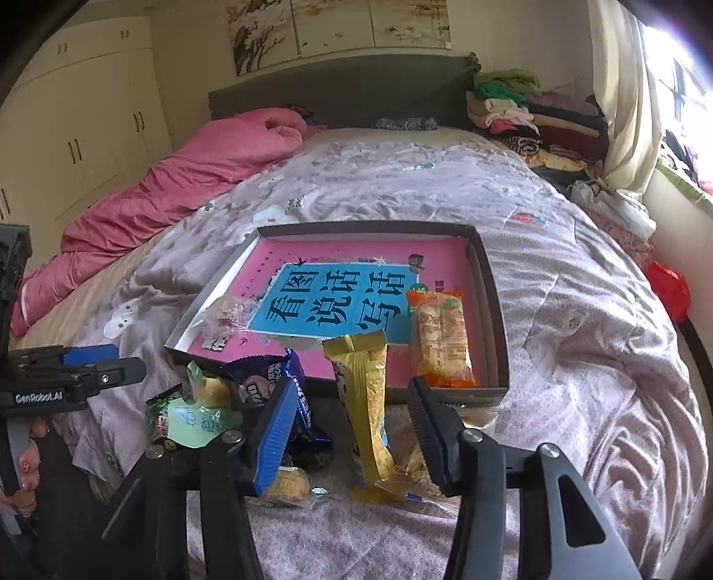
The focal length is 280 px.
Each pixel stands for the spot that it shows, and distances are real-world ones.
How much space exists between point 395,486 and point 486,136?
1.836 meters

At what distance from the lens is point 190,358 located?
0.713 ft

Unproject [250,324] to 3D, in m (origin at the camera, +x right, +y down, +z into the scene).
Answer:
(-0.109, 0.013, 0.275)

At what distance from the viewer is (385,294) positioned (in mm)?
278

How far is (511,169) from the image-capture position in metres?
0.659

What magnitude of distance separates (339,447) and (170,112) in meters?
3.218

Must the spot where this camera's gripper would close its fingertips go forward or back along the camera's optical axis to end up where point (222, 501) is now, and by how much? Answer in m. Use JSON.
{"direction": "back", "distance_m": 0.081}

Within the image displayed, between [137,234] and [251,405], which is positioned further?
[137,234]

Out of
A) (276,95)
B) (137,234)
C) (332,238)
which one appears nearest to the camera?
(332,238)

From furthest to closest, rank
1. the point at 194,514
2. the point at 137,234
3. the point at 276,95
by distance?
1. the point at 276,95
2. the point at 137,234
3. the point at 194,514

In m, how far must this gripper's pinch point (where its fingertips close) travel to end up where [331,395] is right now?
0.070

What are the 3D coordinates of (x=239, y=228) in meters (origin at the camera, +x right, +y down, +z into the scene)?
(-0.196, -0.144, 0.429)

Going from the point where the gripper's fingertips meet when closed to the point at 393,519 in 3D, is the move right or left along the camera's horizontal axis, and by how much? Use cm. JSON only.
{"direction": "right", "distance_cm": 2.4}

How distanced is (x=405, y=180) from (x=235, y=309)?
0.501 meters

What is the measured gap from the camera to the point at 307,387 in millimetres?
190

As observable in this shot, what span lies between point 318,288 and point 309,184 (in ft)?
1.281

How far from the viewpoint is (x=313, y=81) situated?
4.970ft

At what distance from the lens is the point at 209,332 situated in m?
0.237

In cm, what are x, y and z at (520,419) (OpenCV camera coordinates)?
(12.1, 7.8, 16.1)

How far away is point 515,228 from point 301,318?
1.126 ft

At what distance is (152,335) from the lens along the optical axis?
256mm

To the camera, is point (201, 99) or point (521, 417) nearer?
point (521, 417)

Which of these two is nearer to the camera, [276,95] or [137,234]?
[137,234]

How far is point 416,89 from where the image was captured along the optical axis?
56.04 inches

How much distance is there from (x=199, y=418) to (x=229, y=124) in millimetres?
851

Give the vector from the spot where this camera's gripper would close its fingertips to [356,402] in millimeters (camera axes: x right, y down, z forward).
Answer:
(1, 15, 21)

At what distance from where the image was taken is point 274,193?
55.6 centimetres
